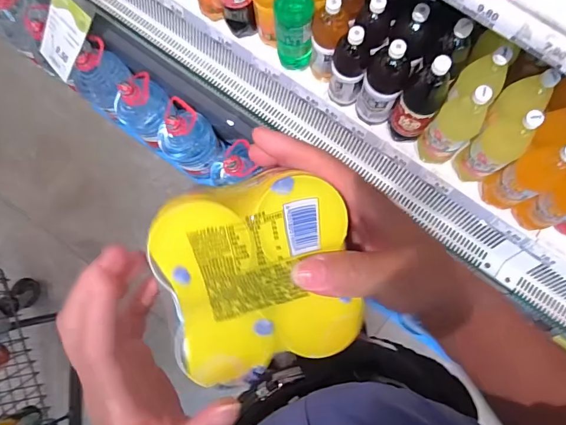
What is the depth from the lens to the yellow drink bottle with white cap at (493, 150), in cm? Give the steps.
Edges: (455, 173), (544, 115)
True size parallel to the image plane ≈ 21.6 cm
Size in the image = √((544 - 455)² + (173 - 115)²) = 106 px
Focal length ≈ 410 px
Distance from the camera = focal length · true size / size in the image = 410 · 21.6 / 106 = 83.5 cm
